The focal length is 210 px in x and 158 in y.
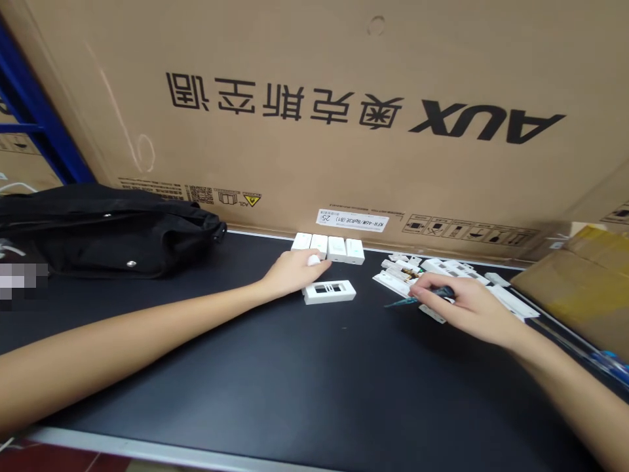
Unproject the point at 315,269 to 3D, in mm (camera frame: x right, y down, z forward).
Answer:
(1, 67, 316)

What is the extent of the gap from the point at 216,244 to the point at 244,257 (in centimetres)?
7.8

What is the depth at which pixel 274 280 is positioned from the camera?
0.289 metres

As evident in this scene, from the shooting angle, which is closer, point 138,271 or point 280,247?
point 138,271

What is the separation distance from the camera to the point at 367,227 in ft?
1.465

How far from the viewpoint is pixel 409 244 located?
468 mm

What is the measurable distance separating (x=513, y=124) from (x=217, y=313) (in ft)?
1.694

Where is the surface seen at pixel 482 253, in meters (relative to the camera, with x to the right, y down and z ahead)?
(0.368, 0.050, 0.479)

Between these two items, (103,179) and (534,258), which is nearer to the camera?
(103,179)

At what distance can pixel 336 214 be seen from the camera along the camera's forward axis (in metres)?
0.430

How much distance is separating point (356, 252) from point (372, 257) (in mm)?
47

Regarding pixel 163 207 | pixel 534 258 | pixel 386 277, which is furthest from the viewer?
pixel 534 258

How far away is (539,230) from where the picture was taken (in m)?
0.437

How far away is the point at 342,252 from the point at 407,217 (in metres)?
0.159

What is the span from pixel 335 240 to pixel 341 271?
94mm

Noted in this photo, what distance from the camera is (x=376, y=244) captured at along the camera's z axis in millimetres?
466

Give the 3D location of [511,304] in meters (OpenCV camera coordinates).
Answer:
(0.338, 0.157, 0.380)

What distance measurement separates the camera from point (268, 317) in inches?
11.03

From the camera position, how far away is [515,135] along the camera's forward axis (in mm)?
323

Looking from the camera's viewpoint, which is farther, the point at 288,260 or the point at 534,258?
the point at 534,258

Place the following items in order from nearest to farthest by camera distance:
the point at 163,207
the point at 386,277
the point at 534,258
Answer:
the point at 163,207
the point at 386,277
the point at 534,258

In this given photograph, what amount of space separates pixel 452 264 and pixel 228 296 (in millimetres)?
430

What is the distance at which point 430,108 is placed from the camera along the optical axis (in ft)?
0.999
